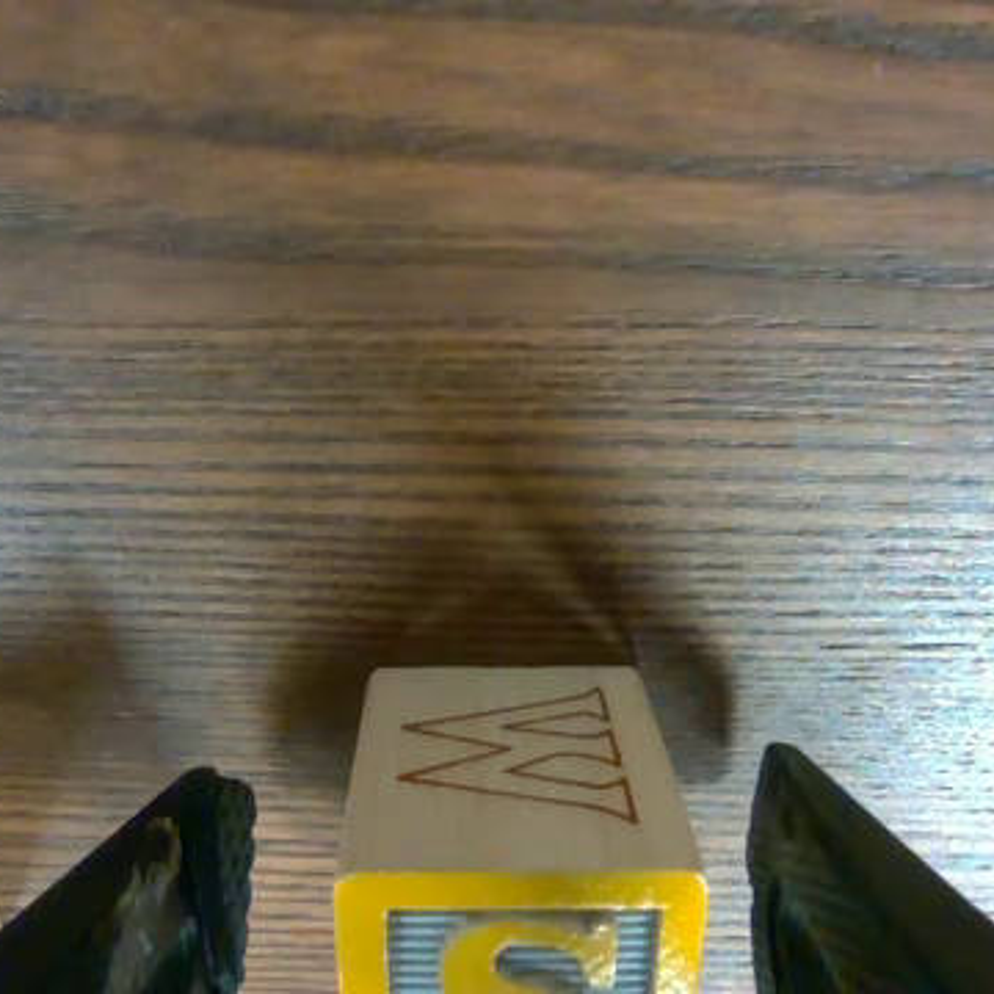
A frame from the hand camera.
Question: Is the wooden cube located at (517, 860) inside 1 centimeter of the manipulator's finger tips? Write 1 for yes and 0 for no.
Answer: 0

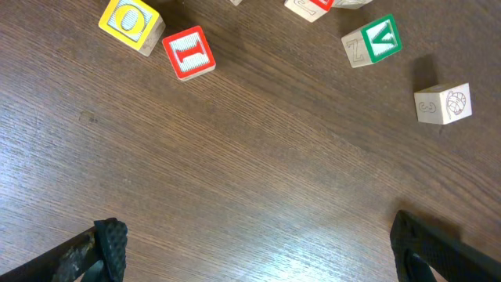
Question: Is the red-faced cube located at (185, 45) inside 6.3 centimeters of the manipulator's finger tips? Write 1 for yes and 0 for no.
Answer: 0

